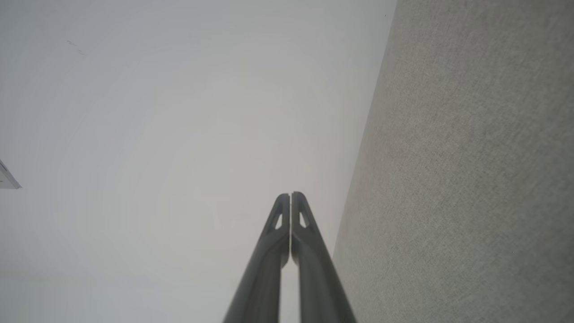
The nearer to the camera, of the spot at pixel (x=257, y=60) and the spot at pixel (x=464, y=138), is the spot at pixel (x=464, y=138).
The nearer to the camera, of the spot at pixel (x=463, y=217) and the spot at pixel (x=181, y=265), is the spot at pixel (x=463, y=217).
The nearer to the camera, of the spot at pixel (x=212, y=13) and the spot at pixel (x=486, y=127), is the spot at pixel (x=486, y=127).
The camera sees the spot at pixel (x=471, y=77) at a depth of 0.156 m.
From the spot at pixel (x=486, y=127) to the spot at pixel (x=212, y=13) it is 0.479 m.
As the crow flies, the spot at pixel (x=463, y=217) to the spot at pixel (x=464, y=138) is 0.059 m.
